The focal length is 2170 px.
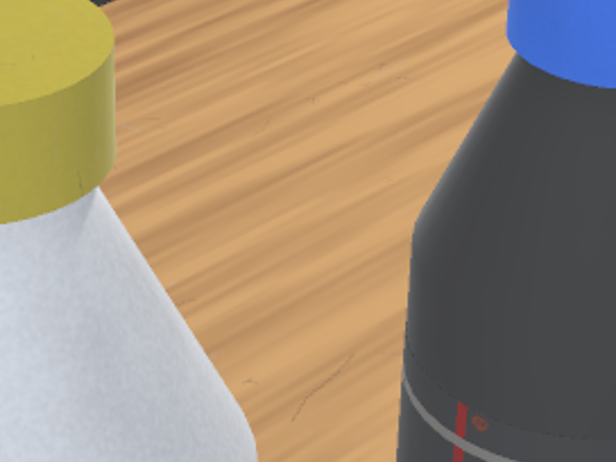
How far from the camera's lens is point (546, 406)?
11.87 inches

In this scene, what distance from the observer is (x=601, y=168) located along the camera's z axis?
11.47 inches

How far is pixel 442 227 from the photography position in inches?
12.12

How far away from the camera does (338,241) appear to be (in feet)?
1.710
